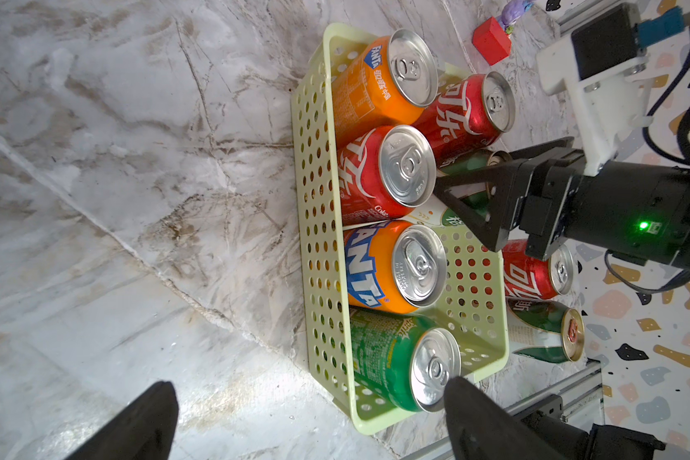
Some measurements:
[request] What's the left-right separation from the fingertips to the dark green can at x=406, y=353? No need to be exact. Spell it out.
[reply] Right by seven centimetres
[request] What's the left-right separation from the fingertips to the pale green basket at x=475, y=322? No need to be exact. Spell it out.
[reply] Right by nineteen centimetres
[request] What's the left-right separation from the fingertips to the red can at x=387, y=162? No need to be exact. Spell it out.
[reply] Right by five centimetres
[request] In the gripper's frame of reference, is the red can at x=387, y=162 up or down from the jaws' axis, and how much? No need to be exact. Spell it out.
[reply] Up by four centimetres
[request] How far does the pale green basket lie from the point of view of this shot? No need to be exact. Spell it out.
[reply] Thirty-two centimetres
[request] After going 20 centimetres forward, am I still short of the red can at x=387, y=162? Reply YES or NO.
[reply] NO
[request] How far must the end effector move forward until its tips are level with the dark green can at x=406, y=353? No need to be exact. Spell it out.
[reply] Seven centimetres
